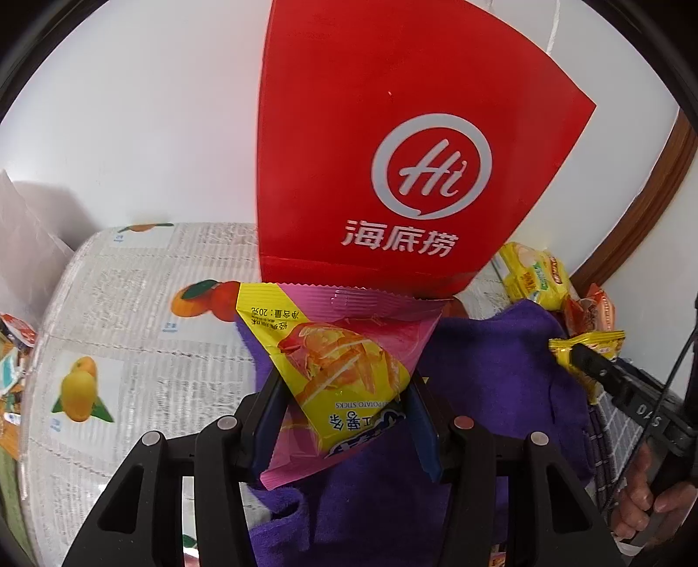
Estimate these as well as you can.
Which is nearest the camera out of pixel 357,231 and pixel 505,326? pixel 357,231
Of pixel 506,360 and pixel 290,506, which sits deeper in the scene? pixel 506,360
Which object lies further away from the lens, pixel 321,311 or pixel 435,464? pixel 321,311
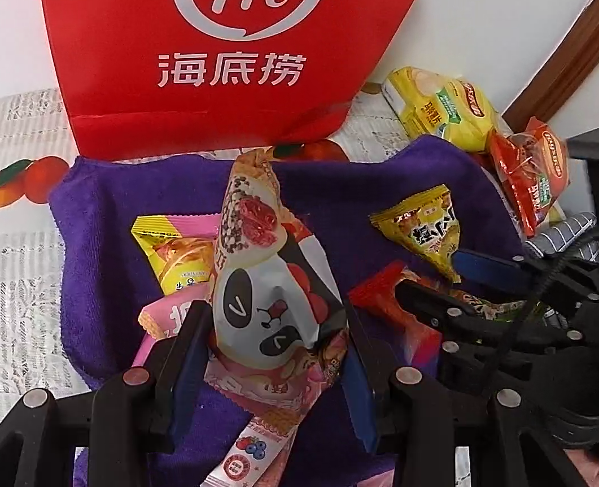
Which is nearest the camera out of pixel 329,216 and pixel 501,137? pixel 329,216
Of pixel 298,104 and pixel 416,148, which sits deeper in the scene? pixel 416,148
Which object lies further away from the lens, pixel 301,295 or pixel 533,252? pixel 533,252
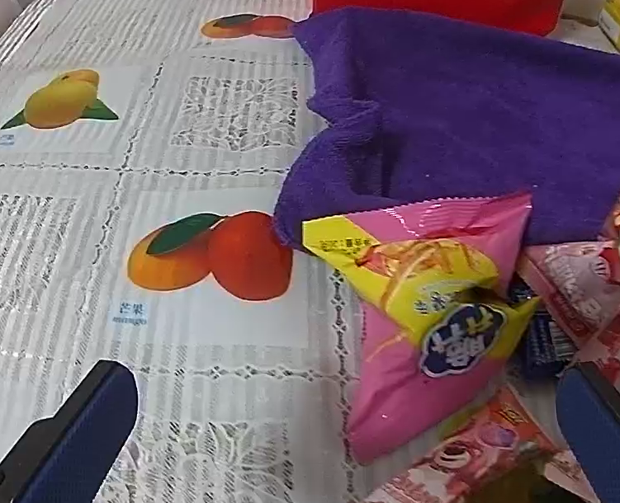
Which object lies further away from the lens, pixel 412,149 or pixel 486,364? pixel 412,149
